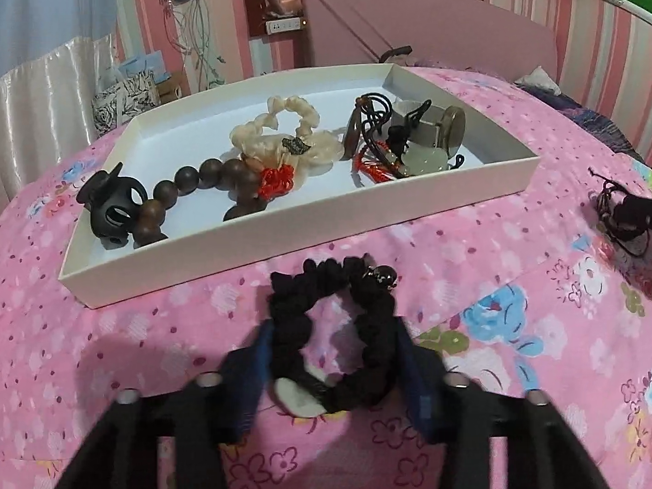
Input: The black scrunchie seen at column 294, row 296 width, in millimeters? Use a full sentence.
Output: Measured across, the black scrunchie seen at column 294, row 296 comes to 47 millimeters.
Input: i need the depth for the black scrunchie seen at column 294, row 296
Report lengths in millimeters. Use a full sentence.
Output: Along the camera's viewing axis, the black scrunchie seen at column 294, row 296 is 119 millimeters out.
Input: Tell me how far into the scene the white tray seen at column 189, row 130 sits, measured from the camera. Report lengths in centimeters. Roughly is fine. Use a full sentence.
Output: Seen from the camera, the white tray seen at column 189, row 130 lies at a depth of 26 centimeters.
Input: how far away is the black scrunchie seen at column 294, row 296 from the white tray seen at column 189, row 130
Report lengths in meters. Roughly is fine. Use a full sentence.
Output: The straight-line distance between the white tray seen at column 189, row 130 and the black scrunchie seen at column 294, row 296 is 0.25 meters.
